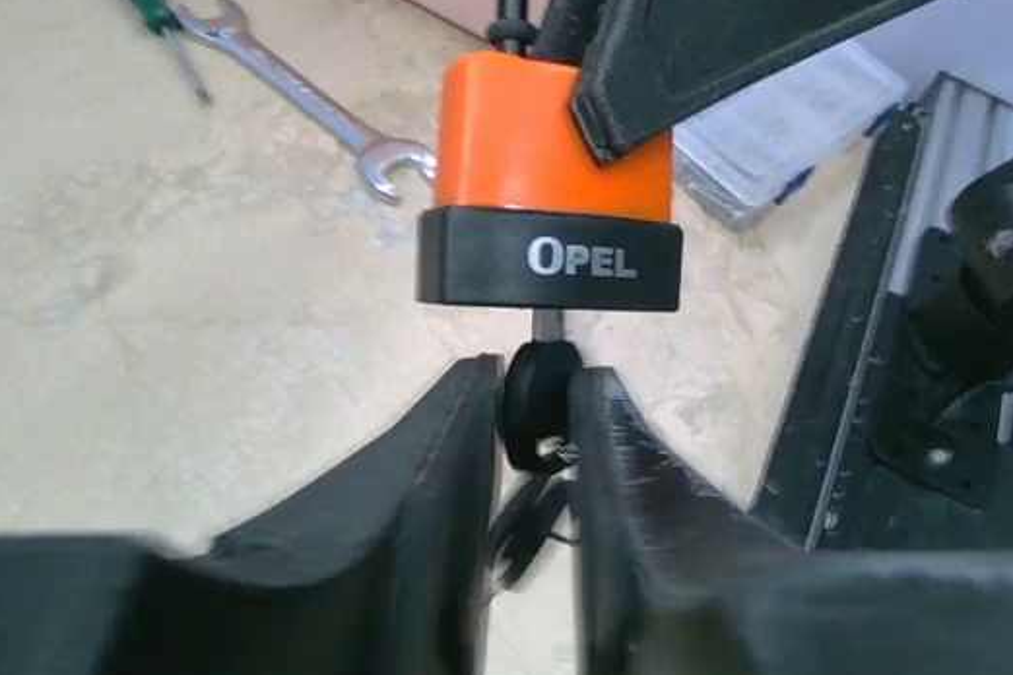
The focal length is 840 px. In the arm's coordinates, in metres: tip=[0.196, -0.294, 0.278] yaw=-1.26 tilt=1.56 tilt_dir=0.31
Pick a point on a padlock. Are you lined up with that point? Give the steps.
Padlock: pixel (546, 231)
Where the gripper would land if lowered straight down: (534, 380)
Gap right in the image ≈ -0.003 m
Gap up in the image ≈ 0.009 m
Image right, in the arm's axes = (cos(yaw), sin(yaw)) = (cos(-1.26), sin(-1.26)) = (0.306, -0.952)
Image up, in the arm's axes = (-sin(yaw), cos(yaw)) = (0.952, 0.306)
Move = gap right · image right + gap up · image up = -0.003 · (0.306, -0.952) + 0.009 · (0.952, 0.306) = (0.008, 0.006) m
Target = tip + move = (0.196, -0.294) + (0.008, 0.006) = (0.204, -0.288) m
Distance to move = √(0.008² + 0.006²) = 0.010 m
Lined up (within 0.02 m)? 0.010 < 0.02, so yes
